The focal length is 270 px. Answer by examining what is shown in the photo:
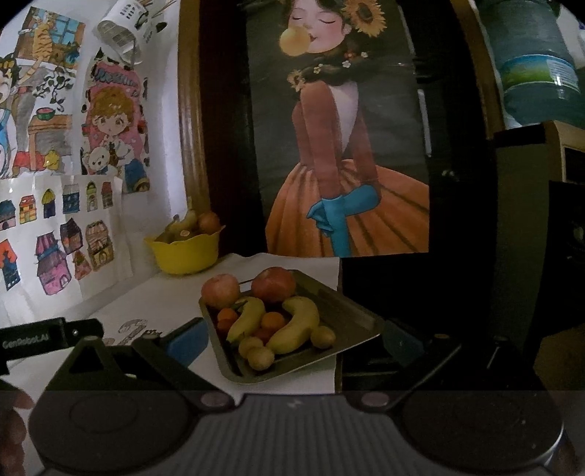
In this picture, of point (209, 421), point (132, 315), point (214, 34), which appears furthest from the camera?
point (214, 34)

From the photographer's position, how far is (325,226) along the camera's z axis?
96.5 centimetres

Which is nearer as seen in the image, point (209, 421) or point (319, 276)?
point (209, 421)

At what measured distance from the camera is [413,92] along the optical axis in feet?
2.654

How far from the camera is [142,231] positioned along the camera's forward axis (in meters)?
0.666

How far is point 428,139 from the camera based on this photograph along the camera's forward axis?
0.839 metres

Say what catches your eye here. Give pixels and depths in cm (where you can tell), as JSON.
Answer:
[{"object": "water bottle", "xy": [536, 61]}, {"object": "yellow bowl", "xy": [186, 253], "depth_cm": 62.0}, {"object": "metal tray", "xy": [352, 315], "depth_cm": 36.3}]

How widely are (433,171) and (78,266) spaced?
106.8cm

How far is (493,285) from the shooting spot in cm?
62.7

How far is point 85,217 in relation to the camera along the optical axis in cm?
46.4

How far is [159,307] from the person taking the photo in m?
0.482

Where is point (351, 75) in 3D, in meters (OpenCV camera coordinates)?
(0.207, -0.580, 0.833)

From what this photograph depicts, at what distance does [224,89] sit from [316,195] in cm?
51.9

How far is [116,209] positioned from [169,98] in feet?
1.358

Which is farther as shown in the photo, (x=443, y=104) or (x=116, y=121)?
(x=443, y=104)

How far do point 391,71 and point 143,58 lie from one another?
0.810 m

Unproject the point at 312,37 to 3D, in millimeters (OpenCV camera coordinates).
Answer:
(73, -752, 819)

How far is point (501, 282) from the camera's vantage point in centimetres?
58.5
